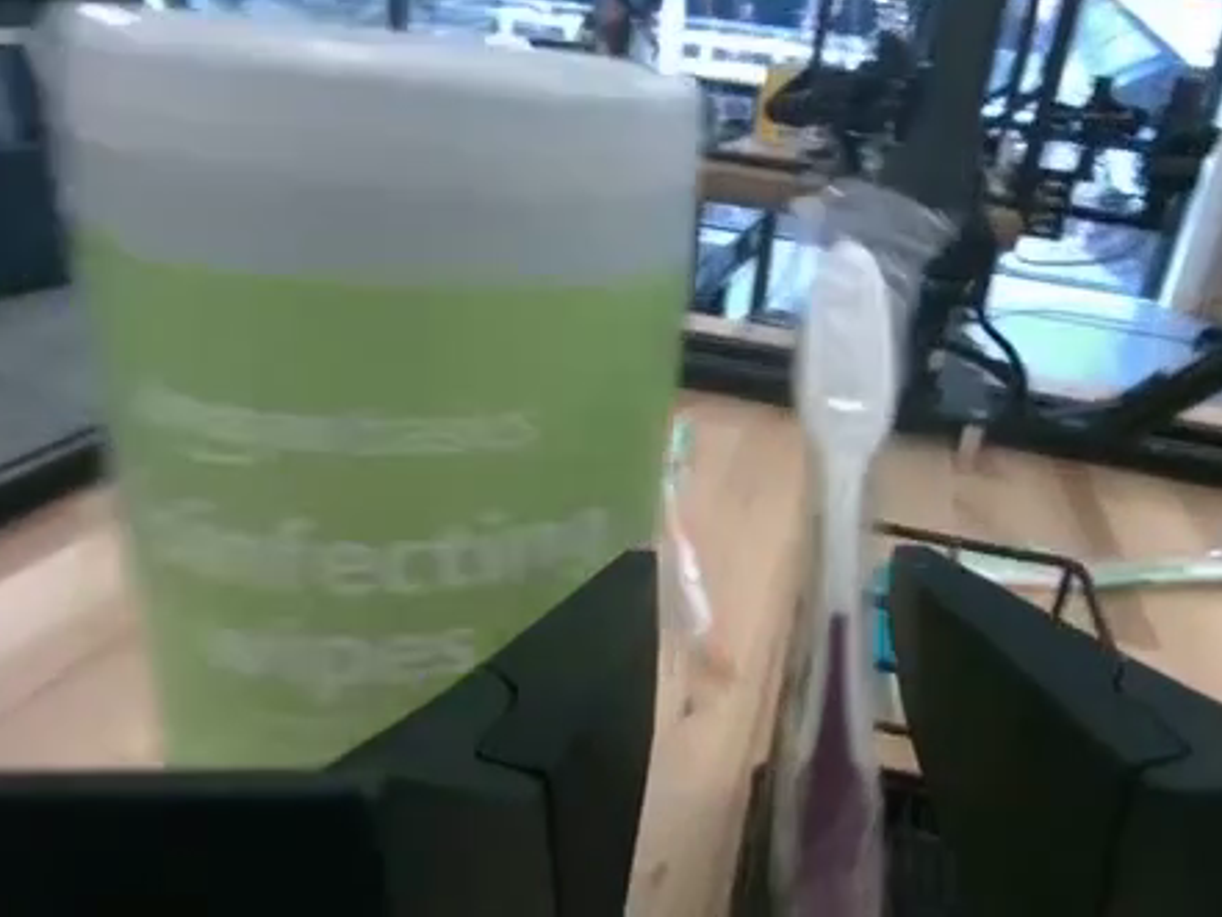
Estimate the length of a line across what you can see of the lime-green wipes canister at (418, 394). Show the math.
True span: about 8.7 cm
Endpoints: (110, 383), (670, 404)
Span in the image = sqrt((670 - 110)^2 + (404 - 383)^2) = 560 px
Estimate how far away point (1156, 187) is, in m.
1.619
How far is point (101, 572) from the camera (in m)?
0.354
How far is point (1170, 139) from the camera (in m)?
1.600
